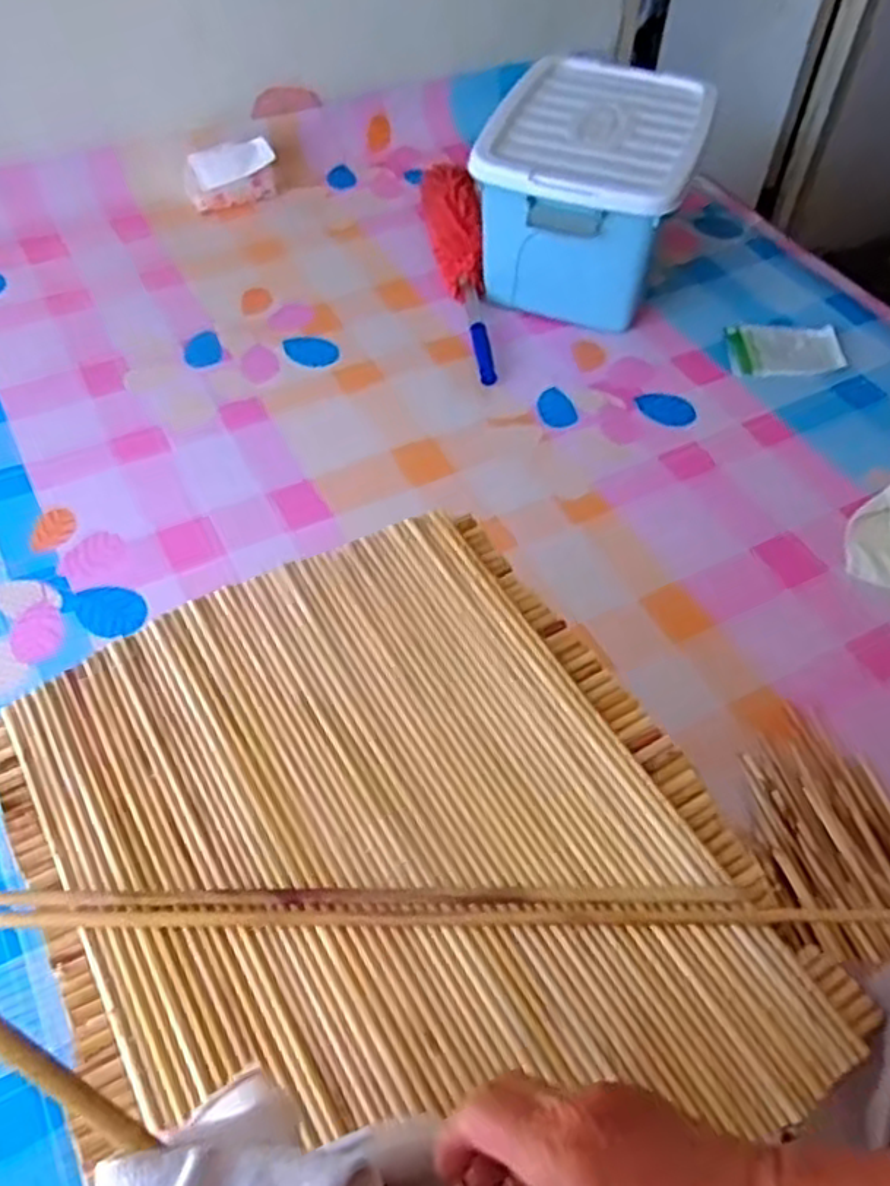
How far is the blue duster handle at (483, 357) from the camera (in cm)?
137.3
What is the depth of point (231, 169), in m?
1.530
